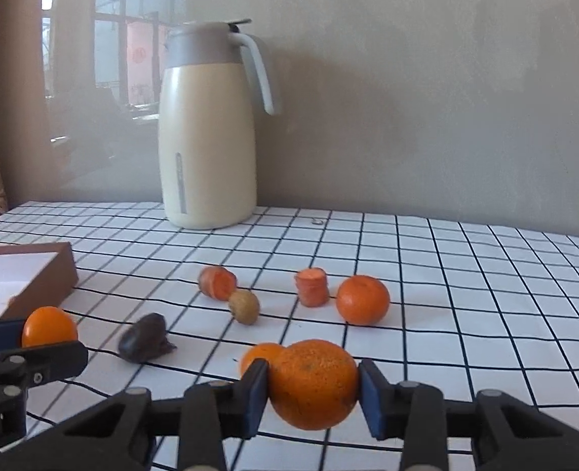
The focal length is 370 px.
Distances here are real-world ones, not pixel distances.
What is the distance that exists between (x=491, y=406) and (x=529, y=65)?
553 millimetres

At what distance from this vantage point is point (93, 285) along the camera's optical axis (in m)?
0.37

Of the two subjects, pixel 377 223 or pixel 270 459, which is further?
pixel 377 223

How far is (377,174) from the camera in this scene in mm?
549

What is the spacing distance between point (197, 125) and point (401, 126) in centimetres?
28.2

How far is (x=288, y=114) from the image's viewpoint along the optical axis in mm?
549

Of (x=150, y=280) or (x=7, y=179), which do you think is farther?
(x=7, y=179)

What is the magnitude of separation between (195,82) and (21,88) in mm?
544

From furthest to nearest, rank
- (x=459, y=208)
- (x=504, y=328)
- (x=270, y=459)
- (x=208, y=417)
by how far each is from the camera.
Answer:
(x=459, y=208) → (x=504, y=328) → (x=270, y=459) → (x=208, y=417)

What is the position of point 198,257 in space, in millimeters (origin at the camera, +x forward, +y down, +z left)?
(422, 24, 104)

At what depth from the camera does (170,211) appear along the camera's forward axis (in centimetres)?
50.3

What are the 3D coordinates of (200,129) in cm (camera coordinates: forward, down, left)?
(44.9, -13.3, 11.1)

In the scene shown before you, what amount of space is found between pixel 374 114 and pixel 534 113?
0.802ft

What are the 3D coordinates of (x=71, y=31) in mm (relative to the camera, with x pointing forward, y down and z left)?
(572, -410, 428)

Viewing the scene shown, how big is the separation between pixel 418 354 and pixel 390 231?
247mm

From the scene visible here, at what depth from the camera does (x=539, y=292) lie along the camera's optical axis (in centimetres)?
33.5

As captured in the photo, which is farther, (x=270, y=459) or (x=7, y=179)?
(x=7, y=179)

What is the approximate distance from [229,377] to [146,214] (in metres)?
0.39

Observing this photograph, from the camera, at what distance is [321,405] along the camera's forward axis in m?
0.12

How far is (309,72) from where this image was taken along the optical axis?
520mm

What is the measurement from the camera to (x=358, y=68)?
0.50m

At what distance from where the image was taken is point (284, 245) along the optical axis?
1.465 ft

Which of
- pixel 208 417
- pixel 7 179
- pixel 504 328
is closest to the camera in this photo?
pixel 208 417
